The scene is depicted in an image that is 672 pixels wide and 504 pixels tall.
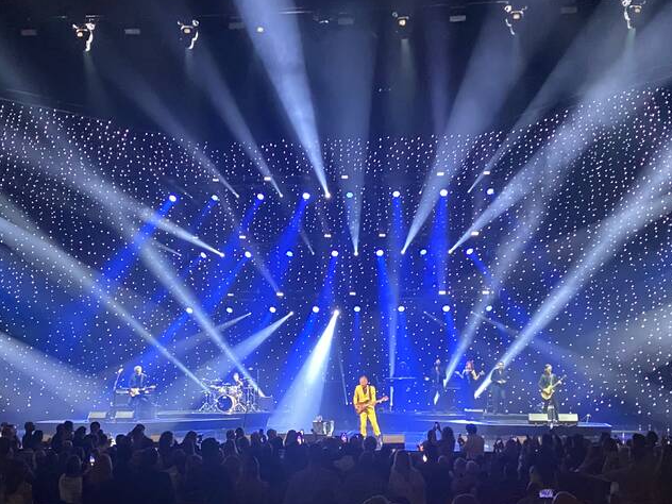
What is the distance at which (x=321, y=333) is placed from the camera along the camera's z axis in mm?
27975

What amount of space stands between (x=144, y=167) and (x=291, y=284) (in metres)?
7.40

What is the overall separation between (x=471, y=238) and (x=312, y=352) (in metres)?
6.32

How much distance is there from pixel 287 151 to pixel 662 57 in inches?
317

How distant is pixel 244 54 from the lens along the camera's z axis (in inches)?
594

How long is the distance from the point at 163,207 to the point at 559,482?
16209 millimetres

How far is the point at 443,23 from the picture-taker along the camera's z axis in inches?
548

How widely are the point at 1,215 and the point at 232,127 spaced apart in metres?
5.68

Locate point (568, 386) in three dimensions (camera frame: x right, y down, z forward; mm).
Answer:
(5005, 2899, 21331)

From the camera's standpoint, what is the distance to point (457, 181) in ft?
72.8

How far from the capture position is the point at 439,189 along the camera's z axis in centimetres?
2303

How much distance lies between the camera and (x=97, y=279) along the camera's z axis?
22164 millimetres

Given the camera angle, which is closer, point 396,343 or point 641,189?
point 641,189

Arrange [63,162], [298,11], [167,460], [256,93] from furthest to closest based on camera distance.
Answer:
[63,162] > [256,93] > [298,11] > [167,460]

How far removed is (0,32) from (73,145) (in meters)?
5.40

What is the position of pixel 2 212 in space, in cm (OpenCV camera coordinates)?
(-666, -80, 1973)

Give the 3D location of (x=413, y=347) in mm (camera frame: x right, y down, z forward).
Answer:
(2111, 2607, 27097)

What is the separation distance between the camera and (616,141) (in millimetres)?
18009

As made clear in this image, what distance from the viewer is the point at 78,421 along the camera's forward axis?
21.3 metres

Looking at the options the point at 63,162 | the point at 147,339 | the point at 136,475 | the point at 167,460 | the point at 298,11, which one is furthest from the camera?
the point at 147,339

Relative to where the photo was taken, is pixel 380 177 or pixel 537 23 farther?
pixel 380 177

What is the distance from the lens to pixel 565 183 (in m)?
19.3

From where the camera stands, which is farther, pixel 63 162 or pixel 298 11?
pixel 63 162
